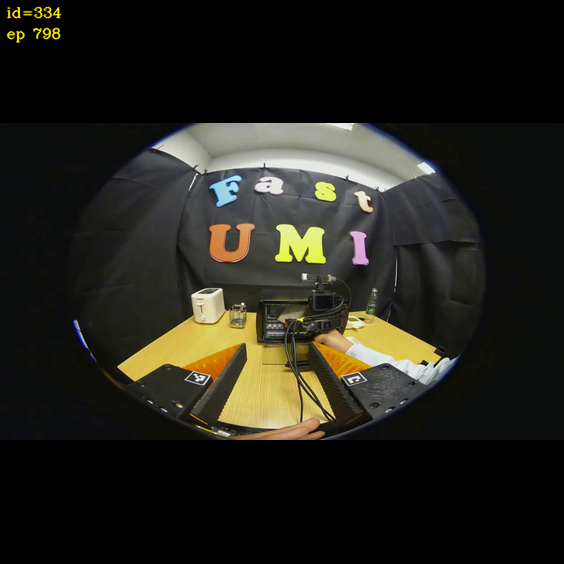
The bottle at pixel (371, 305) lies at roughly 0.634 m from the camera.
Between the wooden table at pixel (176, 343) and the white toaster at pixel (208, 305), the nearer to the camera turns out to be the wooden table.
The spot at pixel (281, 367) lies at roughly 0.340 m from the camera.
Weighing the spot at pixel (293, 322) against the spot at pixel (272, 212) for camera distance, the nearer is the spot at pixel (293, 322).
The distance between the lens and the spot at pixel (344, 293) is 0.955 m.
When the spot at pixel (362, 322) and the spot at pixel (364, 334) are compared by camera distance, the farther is the spot at pixel (362, 322).
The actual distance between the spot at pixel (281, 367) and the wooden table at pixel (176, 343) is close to 0.395 m.
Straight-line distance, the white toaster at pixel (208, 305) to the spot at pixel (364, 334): 0.723 m.
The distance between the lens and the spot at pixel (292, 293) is 0.587 m.
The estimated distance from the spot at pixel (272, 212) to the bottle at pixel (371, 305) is 0.912 m.
